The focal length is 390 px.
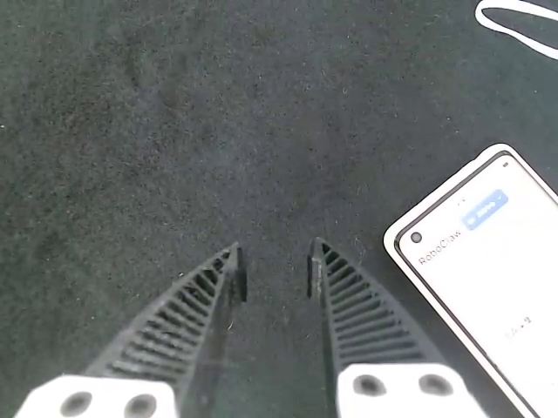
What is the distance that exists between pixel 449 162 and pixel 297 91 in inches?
3.14

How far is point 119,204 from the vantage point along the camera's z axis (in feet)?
0.627

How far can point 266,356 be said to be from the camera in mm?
178

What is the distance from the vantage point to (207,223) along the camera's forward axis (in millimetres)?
188

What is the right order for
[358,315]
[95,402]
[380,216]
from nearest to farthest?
[95,402] → [358,315] → [380,216]

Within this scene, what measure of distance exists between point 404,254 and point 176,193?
0.110 m

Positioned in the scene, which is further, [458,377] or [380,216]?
[380,216]

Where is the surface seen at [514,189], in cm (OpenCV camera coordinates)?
(10.8, -0.7, 17.9)

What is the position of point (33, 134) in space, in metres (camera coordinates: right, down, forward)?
(-0.120, -0.035, 0.199)

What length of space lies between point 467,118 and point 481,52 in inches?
1.36

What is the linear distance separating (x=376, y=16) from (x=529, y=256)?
135mm

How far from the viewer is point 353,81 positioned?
19.4cm

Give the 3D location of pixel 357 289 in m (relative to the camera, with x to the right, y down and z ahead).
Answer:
(0.023, 0.023, 0.107)

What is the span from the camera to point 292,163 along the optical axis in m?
0.190

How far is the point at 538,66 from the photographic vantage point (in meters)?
0.191

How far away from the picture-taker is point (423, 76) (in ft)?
0.632

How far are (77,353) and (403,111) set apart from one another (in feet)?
0.623

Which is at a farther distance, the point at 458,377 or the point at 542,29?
the point at 542,29

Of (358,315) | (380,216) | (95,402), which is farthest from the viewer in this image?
(380,216)

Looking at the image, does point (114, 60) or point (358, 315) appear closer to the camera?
point (358, 315)

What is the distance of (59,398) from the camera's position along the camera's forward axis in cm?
7.4

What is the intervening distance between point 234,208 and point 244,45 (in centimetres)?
8.3

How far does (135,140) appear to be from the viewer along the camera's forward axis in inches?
7.70
